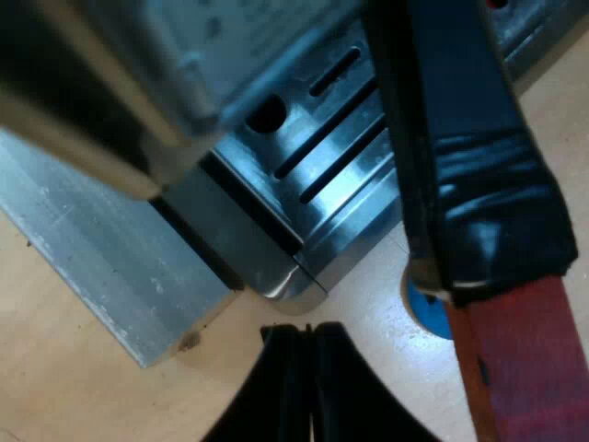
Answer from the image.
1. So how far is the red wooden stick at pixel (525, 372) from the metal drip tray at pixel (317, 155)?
Approximately 15.8 centimeters
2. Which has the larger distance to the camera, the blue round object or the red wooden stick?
The blue round object
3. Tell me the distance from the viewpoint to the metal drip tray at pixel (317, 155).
Approximately 24.4 centimeters
